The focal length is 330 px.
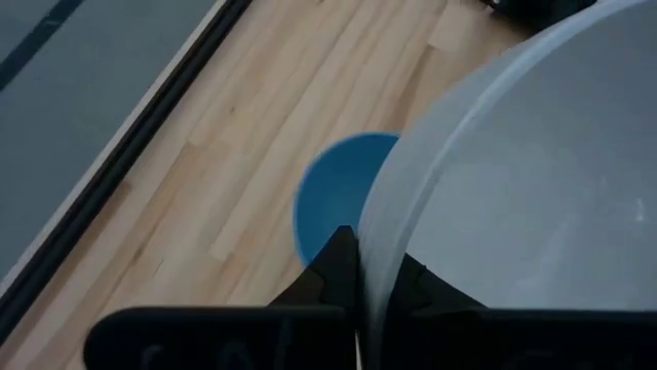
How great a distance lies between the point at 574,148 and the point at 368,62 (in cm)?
36.6

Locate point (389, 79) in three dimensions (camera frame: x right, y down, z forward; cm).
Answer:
(8.0, -14.9, 45.3)

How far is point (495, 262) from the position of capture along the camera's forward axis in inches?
5.40

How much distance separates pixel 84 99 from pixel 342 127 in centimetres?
116.8

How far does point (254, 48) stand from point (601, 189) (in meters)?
0.408

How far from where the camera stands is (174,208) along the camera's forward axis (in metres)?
0.378

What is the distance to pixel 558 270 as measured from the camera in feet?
0.471

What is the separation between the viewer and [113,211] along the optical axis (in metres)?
0.369

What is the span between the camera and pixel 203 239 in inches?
14.81

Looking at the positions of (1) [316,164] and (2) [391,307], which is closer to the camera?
(2) [391,307]

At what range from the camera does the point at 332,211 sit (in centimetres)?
29.9

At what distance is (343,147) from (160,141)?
23.8 centimetres

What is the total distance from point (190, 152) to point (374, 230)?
36.0cm

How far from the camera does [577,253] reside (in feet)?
0.467

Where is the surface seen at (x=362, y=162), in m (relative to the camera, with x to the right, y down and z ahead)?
(0.029, -0.023, 0.298)

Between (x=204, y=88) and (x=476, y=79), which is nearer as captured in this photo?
(x=476, y=79)

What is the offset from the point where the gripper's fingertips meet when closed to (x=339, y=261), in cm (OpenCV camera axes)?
(-0.8, -0.2, -3.1)

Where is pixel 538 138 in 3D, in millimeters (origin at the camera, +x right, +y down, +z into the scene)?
(76, -18, 120)

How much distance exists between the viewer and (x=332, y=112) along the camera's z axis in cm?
43.0

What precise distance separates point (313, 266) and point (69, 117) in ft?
4.668

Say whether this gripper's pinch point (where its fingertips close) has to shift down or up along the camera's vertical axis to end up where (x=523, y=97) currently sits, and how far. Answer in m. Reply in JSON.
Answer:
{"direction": "up", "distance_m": 0.049}

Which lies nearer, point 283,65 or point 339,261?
point 339,261

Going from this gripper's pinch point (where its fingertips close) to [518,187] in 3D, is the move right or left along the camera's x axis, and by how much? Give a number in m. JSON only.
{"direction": "right", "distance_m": 0.063}

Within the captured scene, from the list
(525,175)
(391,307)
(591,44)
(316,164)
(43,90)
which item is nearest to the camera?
(391,307)

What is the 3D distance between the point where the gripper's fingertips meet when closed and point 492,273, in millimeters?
66

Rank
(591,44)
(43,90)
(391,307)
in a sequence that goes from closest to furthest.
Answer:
(391,307)
(591,44)
(43,90)

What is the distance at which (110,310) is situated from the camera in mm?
348
